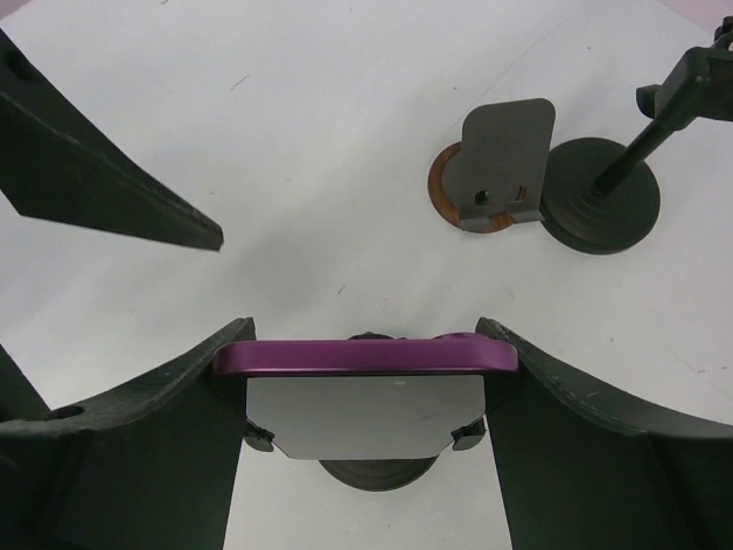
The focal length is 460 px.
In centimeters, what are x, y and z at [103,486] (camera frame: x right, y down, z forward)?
(-3.7, 3.0, 6.4)

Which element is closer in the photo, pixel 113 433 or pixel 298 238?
pixel 113 433

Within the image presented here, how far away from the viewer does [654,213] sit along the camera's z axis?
39.4 cm

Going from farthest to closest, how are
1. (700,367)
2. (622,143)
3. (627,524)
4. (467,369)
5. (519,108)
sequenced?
(622,143) → (700,367) → (519,108) → (467,369) → (627,524)

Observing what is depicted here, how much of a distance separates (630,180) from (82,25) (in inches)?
22.45

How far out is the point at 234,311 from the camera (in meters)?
0.388

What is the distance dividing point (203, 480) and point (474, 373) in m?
0.064

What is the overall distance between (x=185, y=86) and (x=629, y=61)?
45.1cm

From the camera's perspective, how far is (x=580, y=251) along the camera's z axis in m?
0.399

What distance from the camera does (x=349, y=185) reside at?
0.422 meters

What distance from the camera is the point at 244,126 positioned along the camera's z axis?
0.442 meters

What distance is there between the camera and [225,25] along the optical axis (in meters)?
0.479

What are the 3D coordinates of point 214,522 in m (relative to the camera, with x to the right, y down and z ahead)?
(-0.036, 0.059, 0.107)

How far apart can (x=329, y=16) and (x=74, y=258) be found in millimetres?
348

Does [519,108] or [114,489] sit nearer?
[114,489]

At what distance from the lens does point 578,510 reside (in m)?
0.077

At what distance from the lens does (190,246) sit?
18.0cm

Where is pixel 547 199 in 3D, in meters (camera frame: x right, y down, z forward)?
(0.159, -0.067, 0.399)

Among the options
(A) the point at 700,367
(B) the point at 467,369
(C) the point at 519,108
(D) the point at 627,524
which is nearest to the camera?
(D) the point at 627,524

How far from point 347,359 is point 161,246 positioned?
0.360 m

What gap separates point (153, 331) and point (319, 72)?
29.3cm

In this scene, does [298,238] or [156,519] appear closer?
[156,519]

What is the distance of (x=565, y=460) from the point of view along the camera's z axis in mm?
82
